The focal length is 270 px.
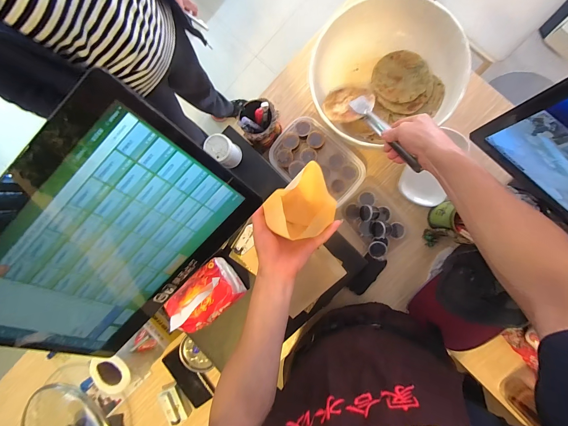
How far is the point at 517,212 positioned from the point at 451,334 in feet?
1.326

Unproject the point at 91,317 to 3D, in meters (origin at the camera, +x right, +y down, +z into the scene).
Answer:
(-0.253, 0.137, 0.353)

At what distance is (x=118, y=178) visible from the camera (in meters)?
0.282

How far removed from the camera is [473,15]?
88.5cm

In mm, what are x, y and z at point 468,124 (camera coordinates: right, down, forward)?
(421, -202, 614)

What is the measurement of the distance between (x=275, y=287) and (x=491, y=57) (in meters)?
1.118

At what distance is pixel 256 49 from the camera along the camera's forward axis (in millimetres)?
1375

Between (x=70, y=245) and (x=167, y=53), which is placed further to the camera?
(x=167, y=53)

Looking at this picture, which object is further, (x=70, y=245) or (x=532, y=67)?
(x=532, y=67)

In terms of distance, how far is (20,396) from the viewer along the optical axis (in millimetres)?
752

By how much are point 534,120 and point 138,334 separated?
0.852 meters

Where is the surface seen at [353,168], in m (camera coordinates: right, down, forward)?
(0.162, -0.104, 0.624)

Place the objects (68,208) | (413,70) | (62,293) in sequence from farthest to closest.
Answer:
(413,70) > (62,293) > (68,208)

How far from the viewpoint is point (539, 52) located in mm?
1140

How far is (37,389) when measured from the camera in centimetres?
71.6

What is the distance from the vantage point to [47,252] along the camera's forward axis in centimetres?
28.8

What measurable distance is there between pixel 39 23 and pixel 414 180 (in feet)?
2.493

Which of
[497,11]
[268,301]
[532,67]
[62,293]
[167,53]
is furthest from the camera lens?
[532,67]

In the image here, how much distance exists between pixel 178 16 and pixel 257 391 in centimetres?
90.1

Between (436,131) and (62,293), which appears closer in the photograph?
(62,293)

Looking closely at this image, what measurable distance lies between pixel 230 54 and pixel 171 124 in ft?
4.166

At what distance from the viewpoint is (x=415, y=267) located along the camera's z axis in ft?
2.085

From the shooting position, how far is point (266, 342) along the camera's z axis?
1.304ft
